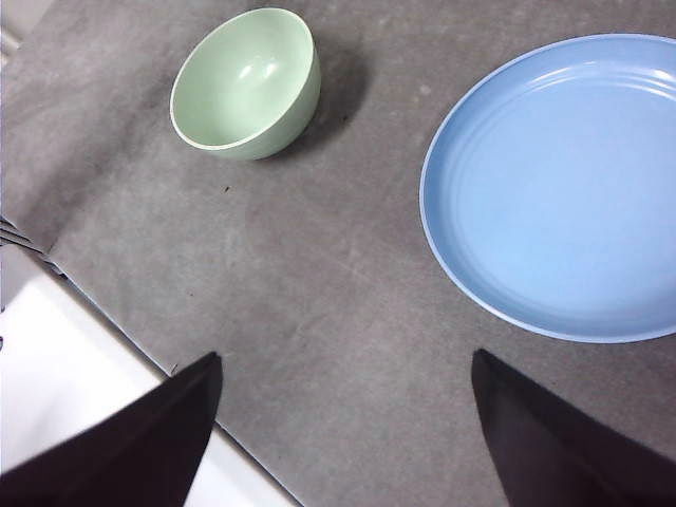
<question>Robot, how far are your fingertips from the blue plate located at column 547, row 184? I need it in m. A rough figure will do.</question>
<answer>0.24 m</answer>
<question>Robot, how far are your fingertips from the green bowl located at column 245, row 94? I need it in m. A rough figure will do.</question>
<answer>0.39 m</answer>
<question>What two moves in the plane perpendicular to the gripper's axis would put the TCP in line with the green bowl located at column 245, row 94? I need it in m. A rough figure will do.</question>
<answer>0.10 m to the left / 0.05 m up</answer>
